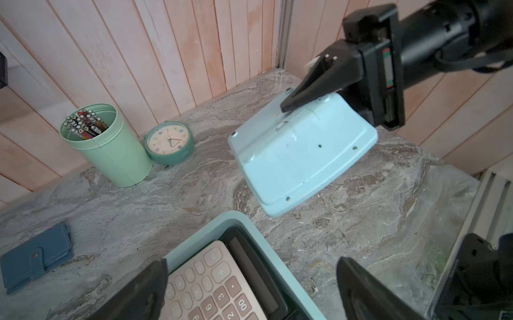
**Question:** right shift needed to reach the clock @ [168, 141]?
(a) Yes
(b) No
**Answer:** b

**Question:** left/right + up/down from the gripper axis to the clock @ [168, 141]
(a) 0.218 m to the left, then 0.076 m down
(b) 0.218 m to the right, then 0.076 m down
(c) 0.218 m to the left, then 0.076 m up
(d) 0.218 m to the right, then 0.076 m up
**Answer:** a

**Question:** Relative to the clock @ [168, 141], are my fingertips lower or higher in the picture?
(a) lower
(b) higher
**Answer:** a

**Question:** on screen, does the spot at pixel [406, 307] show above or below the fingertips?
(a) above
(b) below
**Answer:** b

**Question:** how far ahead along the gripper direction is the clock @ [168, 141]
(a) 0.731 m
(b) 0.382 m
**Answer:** b

